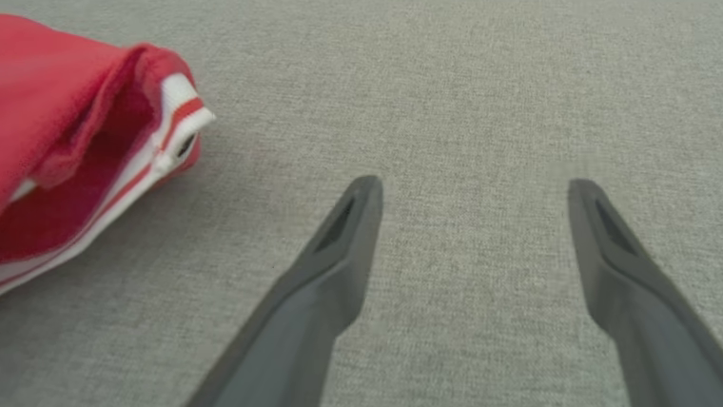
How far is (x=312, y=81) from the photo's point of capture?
232mm

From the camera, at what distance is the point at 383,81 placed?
22.6 cm

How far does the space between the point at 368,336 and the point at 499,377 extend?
40mm

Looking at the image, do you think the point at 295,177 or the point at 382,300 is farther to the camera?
the point at 295,177

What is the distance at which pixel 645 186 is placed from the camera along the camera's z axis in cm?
16.6

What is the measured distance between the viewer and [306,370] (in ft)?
0.248

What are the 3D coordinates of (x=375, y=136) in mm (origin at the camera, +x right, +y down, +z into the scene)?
(6, -29, 200)

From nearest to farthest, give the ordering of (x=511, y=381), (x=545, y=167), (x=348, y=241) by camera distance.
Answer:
(x=348, y=241)
(x=511, y=381)
(x=545, y=167)

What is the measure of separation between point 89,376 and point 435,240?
0.108 metres

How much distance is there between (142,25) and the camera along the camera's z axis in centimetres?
29.2

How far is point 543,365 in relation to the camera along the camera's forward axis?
133 millimetres

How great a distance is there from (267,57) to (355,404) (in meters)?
0.180

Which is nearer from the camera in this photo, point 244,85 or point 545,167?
point 545,167

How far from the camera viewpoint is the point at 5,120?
0.142 metres

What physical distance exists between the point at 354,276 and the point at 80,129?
104 mm

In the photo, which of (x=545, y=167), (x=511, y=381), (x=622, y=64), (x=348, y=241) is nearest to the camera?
(x=348, y=241)

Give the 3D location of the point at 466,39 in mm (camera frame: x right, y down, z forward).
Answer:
(57, -91, 249)

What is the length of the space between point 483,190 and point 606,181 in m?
0.049

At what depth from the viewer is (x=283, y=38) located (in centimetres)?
26.3

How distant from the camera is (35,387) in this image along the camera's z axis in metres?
0.155

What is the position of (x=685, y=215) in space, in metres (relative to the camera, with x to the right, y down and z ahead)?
(0.118, 0.006, 0.155)

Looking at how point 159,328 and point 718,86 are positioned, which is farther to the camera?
point 718,86

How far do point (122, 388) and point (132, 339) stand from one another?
0.014 metres
